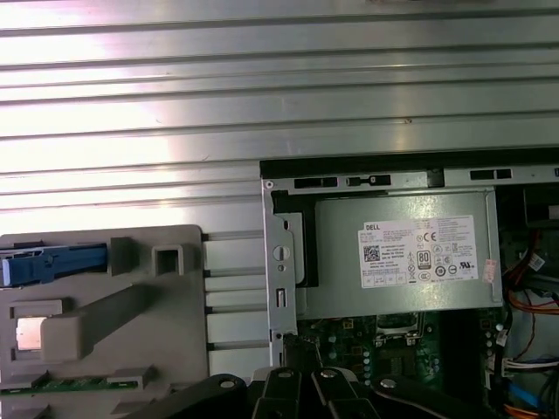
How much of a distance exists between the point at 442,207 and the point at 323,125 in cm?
19.5

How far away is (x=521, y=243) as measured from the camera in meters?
0.37

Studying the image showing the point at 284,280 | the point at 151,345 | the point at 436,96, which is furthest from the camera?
the point at 436,96

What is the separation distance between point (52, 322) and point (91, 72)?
0.918ft

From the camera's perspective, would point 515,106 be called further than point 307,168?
Yes

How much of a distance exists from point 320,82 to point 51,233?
0.34 meters

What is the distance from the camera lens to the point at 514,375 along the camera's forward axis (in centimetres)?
35.0

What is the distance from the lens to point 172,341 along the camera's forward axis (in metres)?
0.37

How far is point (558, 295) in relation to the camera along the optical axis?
342 mm

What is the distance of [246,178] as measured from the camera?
380 mm

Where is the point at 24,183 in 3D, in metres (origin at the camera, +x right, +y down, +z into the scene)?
(-0.280, -0.032, 0.375)

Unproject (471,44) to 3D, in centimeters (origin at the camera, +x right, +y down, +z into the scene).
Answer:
(22.0, -19.4, 39.2)

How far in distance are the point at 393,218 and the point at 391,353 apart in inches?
7.93

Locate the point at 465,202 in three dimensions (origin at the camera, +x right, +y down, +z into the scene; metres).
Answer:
(0.122, -0.007, 0.224)

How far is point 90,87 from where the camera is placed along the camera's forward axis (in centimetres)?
37.9

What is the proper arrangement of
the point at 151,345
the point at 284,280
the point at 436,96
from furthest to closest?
the point at 436,96, the point at 151,345, the point at 284,280

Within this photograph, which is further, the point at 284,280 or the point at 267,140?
the point at 267,140

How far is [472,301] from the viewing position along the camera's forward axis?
22.3 cm

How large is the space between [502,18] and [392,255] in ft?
1.17

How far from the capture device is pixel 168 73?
1.251 ft

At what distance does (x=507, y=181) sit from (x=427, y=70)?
0.738 ft

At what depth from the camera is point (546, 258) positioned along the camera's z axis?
1.219 feet

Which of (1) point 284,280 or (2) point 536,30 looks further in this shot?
(2) point 536,30
